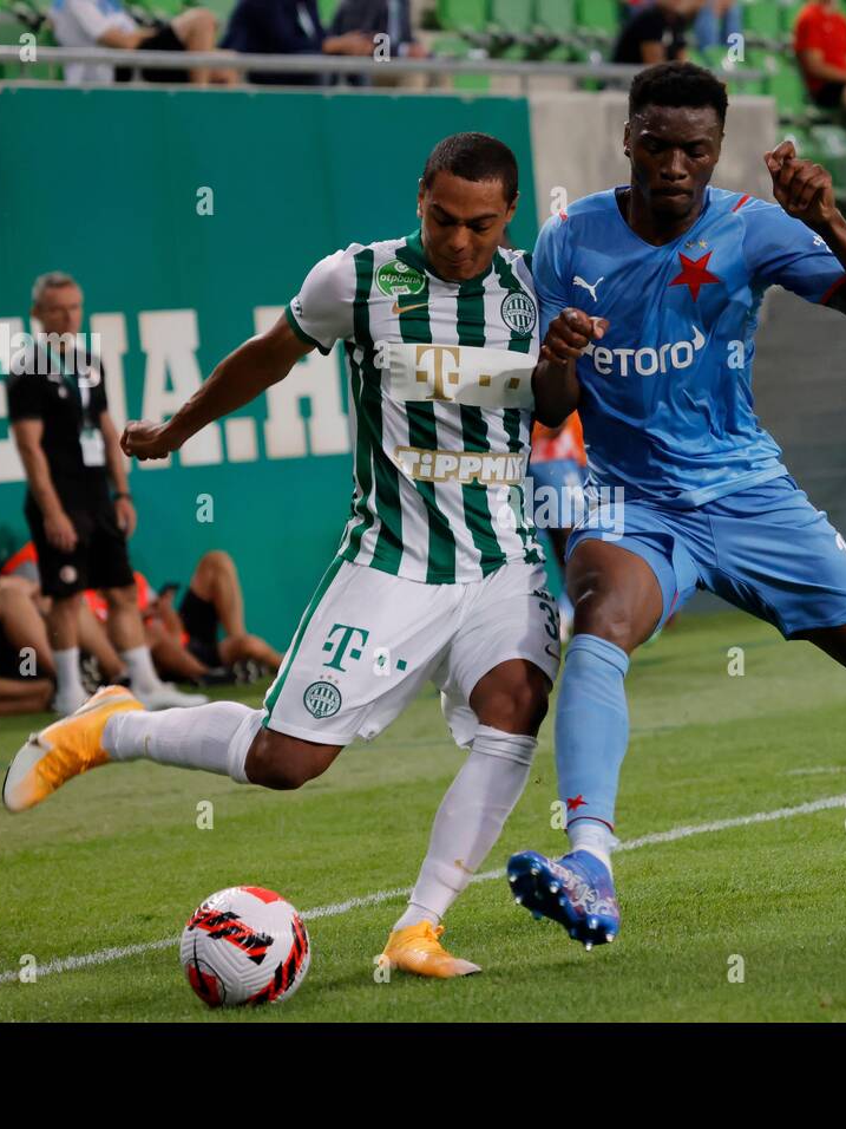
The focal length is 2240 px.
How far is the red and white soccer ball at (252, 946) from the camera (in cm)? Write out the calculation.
Edges: (179, 946), (310, 946)
Actual size ≈ 30.6 cm
Size in the image = 310 − 179 = 131 px
Distance from the camera = focal length × actual size / size in the image = 2240 × 30.6 / 131 = 523.2 cm
